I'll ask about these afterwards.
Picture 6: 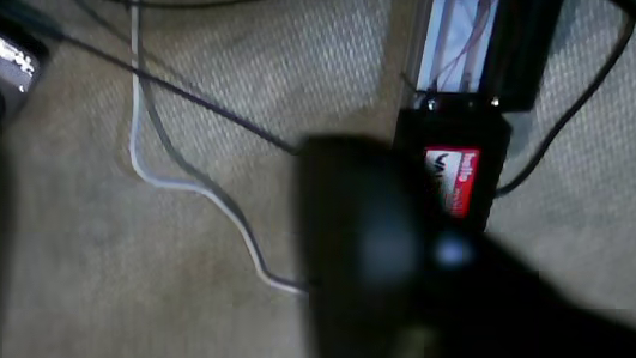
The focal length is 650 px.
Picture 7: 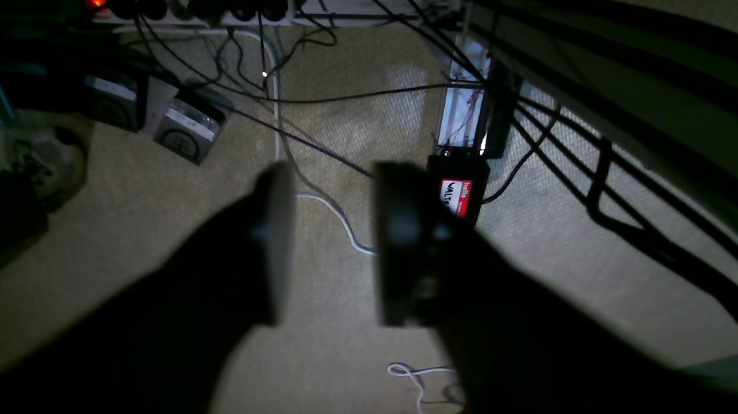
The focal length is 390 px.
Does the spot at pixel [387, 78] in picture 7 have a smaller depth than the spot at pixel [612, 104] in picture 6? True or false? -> true
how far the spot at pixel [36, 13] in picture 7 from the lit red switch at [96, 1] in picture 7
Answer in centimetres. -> 10.7cm
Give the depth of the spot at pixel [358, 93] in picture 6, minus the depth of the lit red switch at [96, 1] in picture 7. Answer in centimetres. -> 20.4cm
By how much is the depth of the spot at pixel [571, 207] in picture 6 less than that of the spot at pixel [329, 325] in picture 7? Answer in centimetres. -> 15.8cm
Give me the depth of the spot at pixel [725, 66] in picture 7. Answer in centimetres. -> 18.1cm
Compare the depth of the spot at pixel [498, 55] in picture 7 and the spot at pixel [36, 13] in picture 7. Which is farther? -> the spot at pixel [36, 13] in picture 7
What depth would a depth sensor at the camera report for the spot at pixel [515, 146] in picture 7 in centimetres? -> 68.6cm
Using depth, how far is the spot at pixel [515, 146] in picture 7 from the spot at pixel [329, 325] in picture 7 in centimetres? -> 57.3cm
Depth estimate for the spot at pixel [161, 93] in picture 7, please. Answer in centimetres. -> 60.2cm
